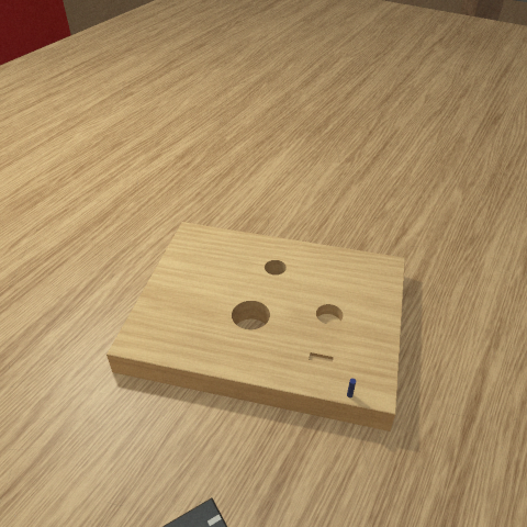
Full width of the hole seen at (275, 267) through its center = 19 millimeters
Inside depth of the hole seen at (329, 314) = 12 millimeters
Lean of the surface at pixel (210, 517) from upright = 90 deg
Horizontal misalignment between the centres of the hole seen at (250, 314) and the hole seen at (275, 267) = 59 millimeters
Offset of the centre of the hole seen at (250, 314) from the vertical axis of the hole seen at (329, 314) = 63 millimeters
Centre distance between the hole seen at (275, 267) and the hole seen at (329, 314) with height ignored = 69 millimeters
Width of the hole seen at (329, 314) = 22 millimeters
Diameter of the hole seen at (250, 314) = 31 millimeters
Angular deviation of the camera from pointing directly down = 47 deg
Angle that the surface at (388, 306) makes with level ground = 0 deg
